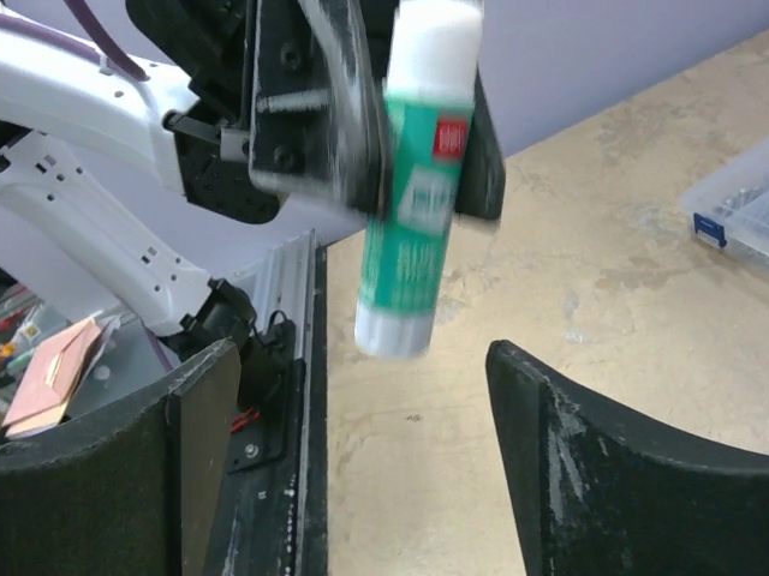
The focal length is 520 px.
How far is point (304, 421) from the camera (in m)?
0.539
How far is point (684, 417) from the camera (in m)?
0.358
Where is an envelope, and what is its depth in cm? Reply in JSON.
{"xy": [57, 369], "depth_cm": 83.1}
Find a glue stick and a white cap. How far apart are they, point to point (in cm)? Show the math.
Glue stick: at (442, 123), depth ≈ 10.3 cm
White cap: at (453, 57), depth ≈ 10.1 cm
Gap across the image ≈ 1.3 cm
Depth gap = 10.3 - 10.1 = 0.2 cm
Distance = sqrt(gap across the image^2 + depth gap^2) = sqrt(1.3^2 + 0.2^2) = 1.3 cm
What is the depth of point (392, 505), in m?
0.425
